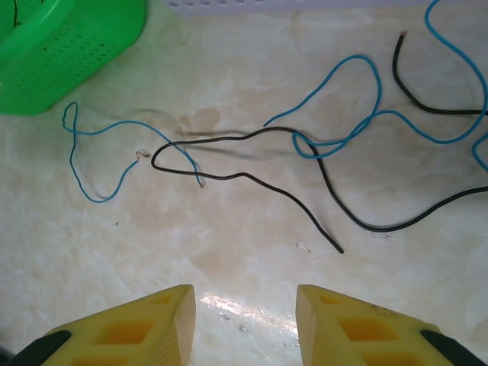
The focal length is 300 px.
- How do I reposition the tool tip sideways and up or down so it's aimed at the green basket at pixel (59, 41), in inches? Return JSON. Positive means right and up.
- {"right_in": -5.5, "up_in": 2.9}
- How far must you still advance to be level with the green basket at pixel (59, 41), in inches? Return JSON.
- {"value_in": 7.2}
